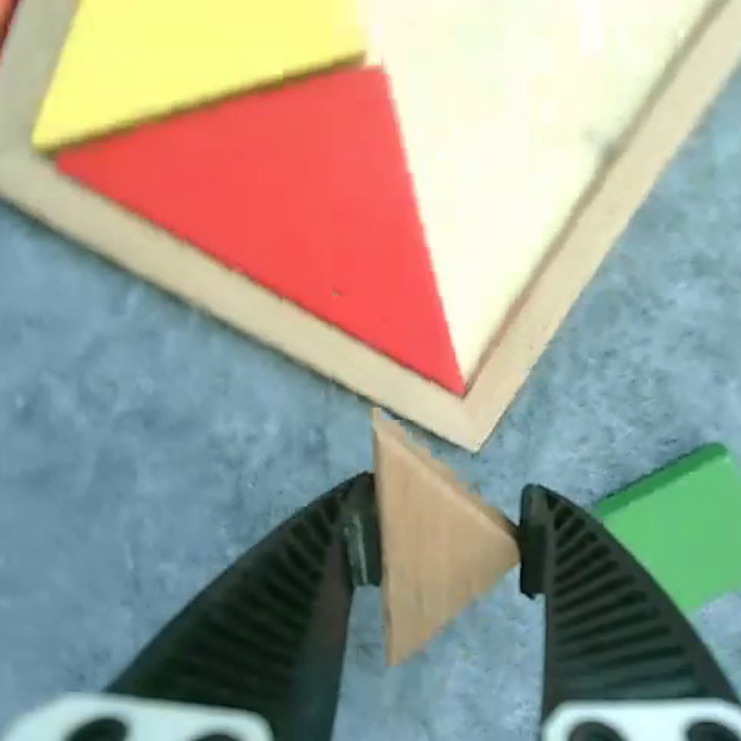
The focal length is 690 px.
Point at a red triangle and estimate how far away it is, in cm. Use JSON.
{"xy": [284, 178], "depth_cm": 14.0}
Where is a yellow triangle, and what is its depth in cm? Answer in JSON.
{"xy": [138, 62], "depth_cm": 13.2}
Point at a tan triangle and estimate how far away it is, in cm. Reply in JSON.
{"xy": [450, 544], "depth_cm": 11.9}
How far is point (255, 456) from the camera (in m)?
0.170
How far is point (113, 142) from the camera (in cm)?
13.8
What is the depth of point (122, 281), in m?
0.156
